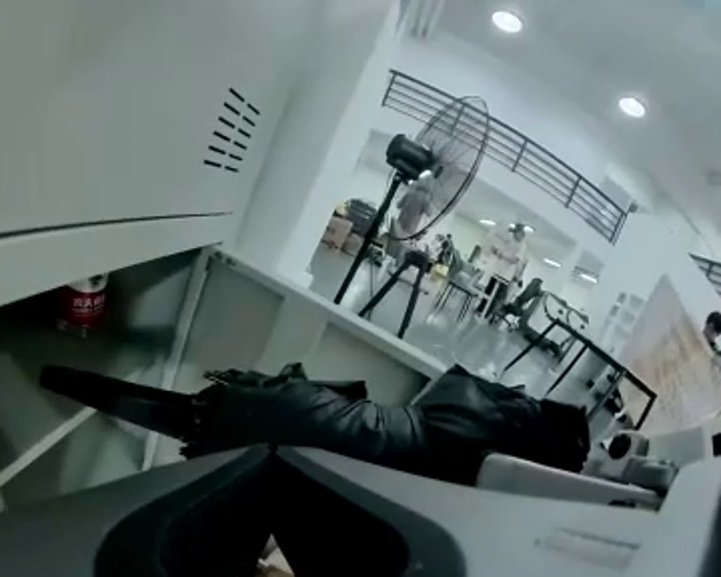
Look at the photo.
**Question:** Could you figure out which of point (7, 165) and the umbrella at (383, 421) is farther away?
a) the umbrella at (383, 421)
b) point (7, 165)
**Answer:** a)

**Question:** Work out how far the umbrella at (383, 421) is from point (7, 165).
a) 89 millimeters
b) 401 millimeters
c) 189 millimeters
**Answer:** c)

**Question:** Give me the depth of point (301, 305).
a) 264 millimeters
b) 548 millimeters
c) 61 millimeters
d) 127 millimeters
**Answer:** a)

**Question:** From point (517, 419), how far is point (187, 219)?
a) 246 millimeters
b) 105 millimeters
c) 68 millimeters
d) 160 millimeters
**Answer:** a)

